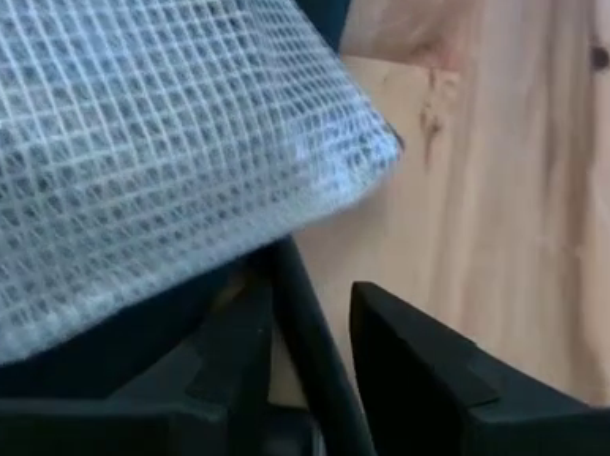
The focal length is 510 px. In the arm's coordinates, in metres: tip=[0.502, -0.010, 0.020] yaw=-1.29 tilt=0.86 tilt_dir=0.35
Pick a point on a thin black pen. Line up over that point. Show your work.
Thin black pen: pixel (305, 330)
Where the gripper would land: (309, 318)
Offset right in the picture ≈ -0.001 m
Offset up in the picture ≈ -0.002 m
Picture right, in the arm's axes = (cos(yaw), sin(yaw)) = (cos(-1.29), sin(-1.29)) = (0.277, -0.961)
Picture up, in the arm's axes = (-sin(yaw), cos(yaw)) = (0.961, 0.277)
Move = offset right * picture right + offset up * picture up = -0.001 * (0.277, -0.961) + (-0.002) * (0.961, 0.277) = (-0.002, 0.000) m
Goal = tip + move = (0.502, -0.010) + (-0.002, 0.000) = (0.500, -0.010) m
Distance to move = sqrt((-0.002)^2 + 0.000^2) = 0.002 m
Already lined up (within 0.02 m)? 0.002 < 0.02, so yes
